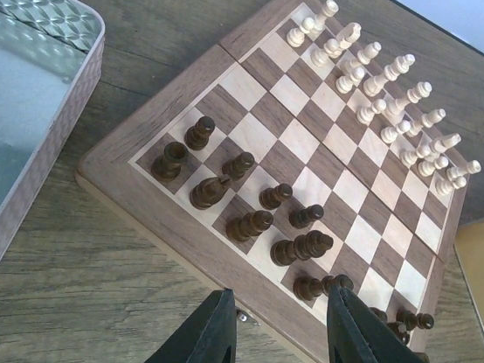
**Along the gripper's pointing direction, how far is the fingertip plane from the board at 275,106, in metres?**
0.207 m or so.

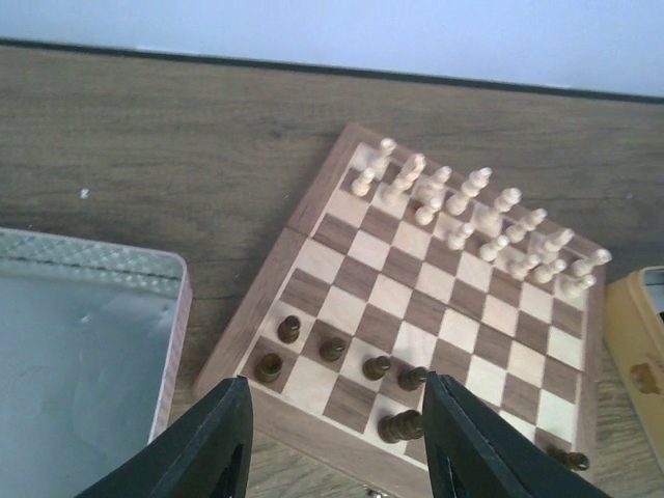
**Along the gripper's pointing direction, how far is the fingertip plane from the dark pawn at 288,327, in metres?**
0.149 m or so.

